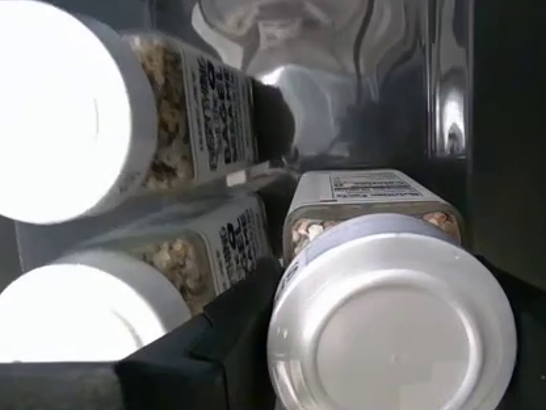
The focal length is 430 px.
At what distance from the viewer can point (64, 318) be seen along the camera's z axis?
0.10m

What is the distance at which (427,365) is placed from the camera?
2.82 inches

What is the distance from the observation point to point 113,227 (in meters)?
0.22

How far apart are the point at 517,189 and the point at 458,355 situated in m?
0.14

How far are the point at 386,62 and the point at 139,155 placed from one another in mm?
129

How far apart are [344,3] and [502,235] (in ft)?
0.42

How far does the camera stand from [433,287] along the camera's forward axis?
0.228ft

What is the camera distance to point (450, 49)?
0.18 m

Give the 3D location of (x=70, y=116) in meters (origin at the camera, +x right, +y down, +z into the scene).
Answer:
(-0.041, -0.018, 0.094)

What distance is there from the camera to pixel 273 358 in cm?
7.6

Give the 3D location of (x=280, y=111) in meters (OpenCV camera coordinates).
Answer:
(0.004, -0.043, 0.197)

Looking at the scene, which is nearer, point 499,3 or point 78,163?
point 78,163

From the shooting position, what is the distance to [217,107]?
0.14 metres

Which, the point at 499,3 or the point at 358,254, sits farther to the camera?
the point at 499,3

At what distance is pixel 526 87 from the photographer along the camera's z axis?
0.17 metres

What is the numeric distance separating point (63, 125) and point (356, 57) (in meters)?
0.13

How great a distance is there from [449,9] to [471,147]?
2.40 inches

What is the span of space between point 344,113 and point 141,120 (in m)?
0.12

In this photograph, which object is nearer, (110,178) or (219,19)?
(110,178)

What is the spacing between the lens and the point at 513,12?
170 mm

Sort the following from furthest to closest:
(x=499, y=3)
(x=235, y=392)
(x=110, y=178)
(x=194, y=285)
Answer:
(x=499, y=3) → (x=194, y=285) → (x=110, y=178) → (x=235, y=392)

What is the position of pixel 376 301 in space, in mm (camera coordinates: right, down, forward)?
(18, 17, 72)

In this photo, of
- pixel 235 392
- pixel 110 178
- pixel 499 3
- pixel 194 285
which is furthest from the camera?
pixel 499 3
